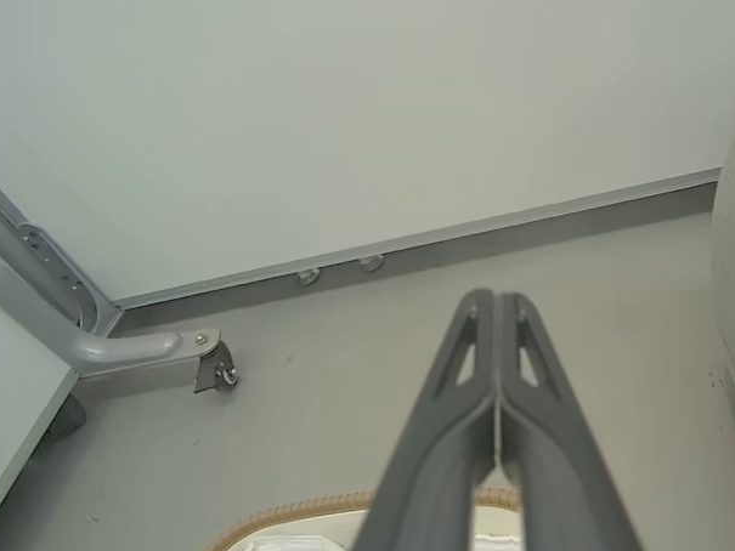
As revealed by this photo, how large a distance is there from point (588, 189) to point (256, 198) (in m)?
0.442

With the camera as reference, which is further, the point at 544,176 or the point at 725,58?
the point at 544,176

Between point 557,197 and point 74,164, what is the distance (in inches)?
25.08

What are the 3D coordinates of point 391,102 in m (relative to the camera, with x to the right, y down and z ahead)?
(0.031, -0.205, 0.713)

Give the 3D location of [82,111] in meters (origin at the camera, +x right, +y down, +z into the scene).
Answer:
(-0.344, -0.201, 0.800)

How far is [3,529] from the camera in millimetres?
854

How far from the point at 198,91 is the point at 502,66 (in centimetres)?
36.0

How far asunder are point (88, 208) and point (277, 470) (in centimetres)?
46.0

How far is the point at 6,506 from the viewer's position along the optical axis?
0.888 metres

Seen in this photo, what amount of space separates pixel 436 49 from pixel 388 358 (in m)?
0.389

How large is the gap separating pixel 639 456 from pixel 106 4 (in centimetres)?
74.3

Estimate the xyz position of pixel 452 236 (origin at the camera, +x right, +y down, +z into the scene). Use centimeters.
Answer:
(12.0, -5.7, 81.8)

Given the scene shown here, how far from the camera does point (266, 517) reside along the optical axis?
0.491 m

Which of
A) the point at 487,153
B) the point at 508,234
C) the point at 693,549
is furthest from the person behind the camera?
the point at 508,234

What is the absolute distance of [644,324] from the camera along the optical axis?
2.143 ft

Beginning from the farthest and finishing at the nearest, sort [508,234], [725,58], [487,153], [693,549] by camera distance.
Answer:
[508,234] > [487,153] > [725,58] > [693,549]

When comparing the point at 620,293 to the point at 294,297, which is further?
the point at 294,297

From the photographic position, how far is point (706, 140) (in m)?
0.659

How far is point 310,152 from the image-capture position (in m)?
0.777

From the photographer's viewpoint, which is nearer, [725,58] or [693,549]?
[693,549]

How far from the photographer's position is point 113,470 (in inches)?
33.61

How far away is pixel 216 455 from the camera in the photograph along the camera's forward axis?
79.3 centimetres

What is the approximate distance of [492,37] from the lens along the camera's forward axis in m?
0.640
